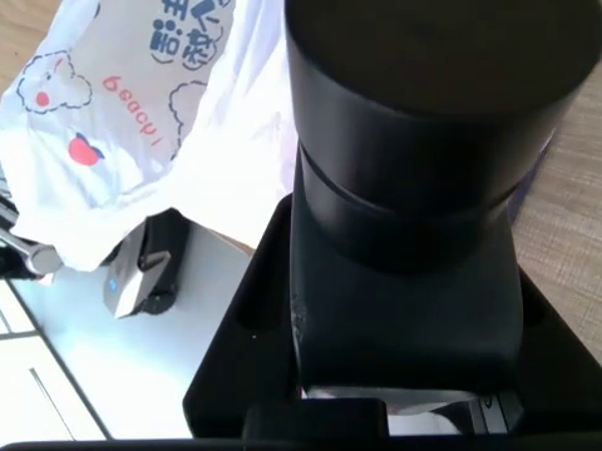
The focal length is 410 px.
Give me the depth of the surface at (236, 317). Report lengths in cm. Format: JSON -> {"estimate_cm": 9}
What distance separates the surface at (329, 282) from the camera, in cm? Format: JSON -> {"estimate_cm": 7}
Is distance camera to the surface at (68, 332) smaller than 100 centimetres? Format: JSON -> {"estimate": false}
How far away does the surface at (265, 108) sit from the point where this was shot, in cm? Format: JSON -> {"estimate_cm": 22}
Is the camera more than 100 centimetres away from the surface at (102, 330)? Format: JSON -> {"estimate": true}
